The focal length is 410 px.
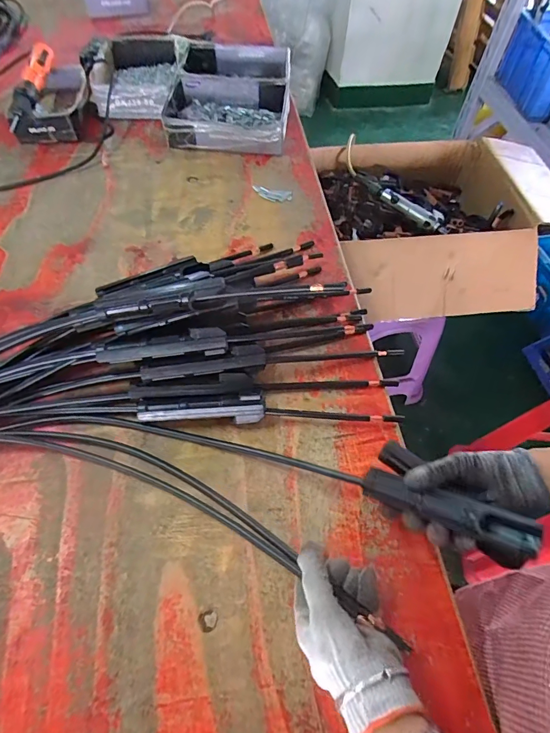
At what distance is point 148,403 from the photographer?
506 mm

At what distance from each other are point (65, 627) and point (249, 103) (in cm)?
104.8

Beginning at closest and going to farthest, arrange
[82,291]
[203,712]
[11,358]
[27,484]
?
[203,712] → [27,484] → [11,358] → [82,291]

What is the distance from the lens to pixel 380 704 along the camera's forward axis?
29.2 cm

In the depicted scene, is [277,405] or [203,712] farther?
[277,405]

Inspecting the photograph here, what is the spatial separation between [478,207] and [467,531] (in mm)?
1086

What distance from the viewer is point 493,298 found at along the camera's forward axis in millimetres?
880

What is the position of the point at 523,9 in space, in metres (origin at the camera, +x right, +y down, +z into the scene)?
(0.894, -1.284, 1.455)

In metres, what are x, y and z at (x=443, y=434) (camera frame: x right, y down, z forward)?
(0.564, 0.227, 1.358)

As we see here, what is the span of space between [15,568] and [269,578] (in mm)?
265

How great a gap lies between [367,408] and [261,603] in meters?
0.263

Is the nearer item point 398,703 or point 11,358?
point 398,703

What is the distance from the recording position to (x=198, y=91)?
0.950 metres

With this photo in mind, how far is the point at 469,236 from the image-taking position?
0.844m

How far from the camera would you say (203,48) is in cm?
102.3

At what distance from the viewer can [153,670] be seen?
1.243 ft

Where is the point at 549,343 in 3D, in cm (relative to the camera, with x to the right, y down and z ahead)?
(99.0, -8.4, 146.0)

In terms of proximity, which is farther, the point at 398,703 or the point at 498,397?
the point at 498,397

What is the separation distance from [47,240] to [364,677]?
0.762m

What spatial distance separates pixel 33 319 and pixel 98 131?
568 millimetres

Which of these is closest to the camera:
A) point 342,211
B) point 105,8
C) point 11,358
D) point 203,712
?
point 203,712

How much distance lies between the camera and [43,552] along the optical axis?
1.419 feet

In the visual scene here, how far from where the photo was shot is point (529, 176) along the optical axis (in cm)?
99.1
